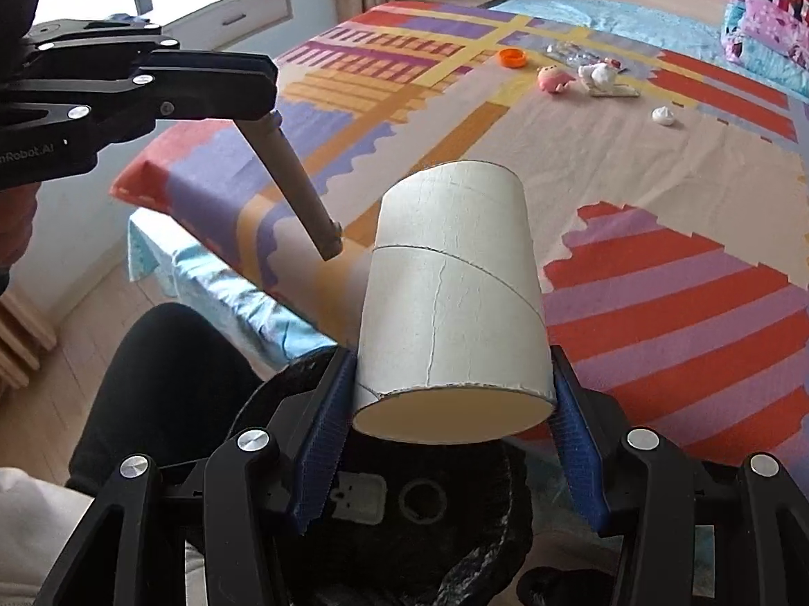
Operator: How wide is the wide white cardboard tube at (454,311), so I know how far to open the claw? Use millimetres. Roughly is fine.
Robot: 51 millimeters.
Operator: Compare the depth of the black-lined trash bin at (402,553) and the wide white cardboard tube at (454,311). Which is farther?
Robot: The black-lined trash bin.
